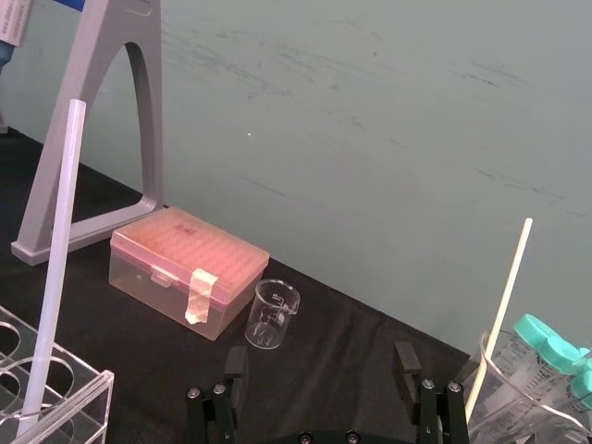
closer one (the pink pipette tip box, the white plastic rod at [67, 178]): the white plastic rod
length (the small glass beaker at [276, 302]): 60 mm
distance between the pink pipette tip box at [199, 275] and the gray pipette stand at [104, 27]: 203 mm
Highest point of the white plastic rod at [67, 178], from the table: 174 mm
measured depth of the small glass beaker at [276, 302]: 332 mm
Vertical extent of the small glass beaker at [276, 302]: 48 mm
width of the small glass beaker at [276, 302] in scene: 33 mm
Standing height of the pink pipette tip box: 55 mm
